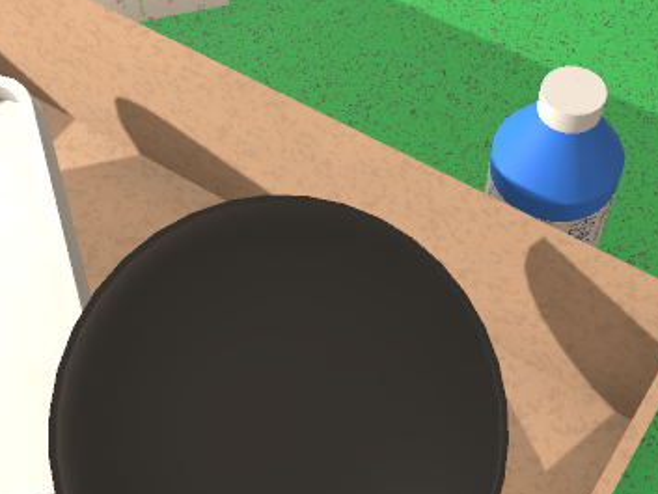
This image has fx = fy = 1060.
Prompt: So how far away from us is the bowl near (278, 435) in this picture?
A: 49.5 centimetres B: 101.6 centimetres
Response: A: 49.5 centimetres

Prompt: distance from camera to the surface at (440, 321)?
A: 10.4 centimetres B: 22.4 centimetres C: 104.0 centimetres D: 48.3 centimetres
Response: D: 48.3 centimetres

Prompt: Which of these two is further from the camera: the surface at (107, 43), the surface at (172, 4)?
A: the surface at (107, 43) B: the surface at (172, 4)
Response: B: the surface at (172, 4)

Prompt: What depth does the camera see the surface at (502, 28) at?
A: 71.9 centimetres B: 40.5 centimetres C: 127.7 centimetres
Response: A: 71.9 centimetres

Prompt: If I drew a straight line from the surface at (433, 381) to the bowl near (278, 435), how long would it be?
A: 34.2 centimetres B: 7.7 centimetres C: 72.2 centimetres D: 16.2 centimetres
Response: B: 7.7 centimetres

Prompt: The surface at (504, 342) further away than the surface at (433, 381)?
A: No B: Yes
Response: B: Yes

